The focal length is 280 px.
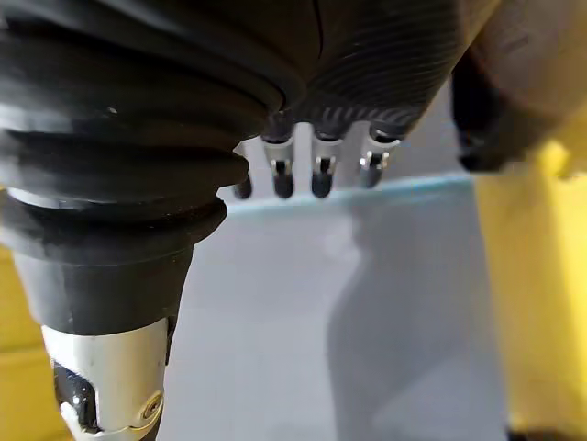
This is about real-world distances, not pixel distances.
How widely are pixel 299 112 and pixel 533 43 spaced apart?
0.114 metres

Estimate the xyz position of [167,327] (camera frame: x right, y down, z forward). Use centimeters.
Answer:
(-3.6, 2.8, 8.2)

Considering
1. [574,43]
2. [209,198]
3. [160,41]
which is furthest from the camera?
[574,43]

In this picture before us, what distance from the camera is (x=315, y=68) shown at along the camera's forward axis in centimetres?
7.0

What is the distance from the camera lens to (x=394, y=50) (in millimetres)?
64

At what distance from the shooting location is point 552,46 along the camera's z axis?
0.372 ft

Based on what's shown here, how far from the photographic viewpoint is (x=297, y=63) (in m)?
0.062

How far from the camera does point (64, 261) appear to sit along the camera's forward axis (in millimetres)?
54

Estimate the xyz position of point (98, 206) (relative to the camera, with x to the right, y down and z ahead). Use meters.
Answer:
(-0.037, -0.005, 0.055)

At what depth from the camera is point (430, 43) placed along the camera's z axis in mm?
63

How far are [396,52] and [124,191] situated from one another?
0.067 meters

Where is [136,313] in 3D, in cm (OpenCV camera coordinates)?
(-3.9, 2.1, 7.1)

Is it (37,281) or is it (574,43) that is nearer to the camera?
(37,281)

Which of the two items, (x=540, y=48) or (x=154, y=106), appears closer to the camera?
(x=154, y=106)

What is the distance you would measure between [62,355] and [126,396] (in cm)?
2.2

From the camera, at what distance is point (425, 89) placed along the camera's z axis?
0.078m

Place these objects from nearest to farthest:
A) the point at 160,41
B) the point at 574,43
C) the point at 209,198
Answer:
the point at 160,41
the point at 209,198
the point at 574,43

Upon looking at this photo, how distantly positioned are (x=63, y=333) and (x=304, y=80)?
0.087 meters

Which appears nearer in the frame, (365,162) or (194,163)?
(194,163)

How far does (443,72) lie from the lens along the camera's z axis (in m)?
0.072

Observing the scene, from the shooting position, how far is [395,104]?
3.29 inches

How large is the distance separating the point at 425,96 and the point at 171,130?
0.234ft

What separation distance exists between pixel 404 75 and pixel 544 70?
10.6 centimetres
